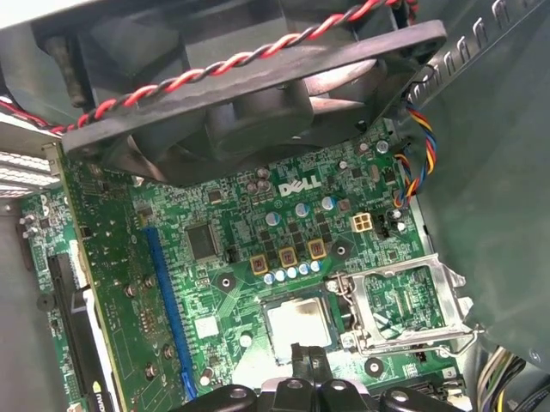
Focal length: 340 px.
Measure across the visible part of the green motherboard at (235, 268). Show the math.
Physical size ≈ 18.5 cm
Edge pixels: (92, 285), (423, 248)
Size in the image = √((423 − 92)² + (285 − 248)²) = 333 px
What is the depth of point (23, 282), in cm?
21.2
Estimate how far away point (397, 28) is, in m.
0.080
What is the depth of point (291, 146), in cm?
16.3
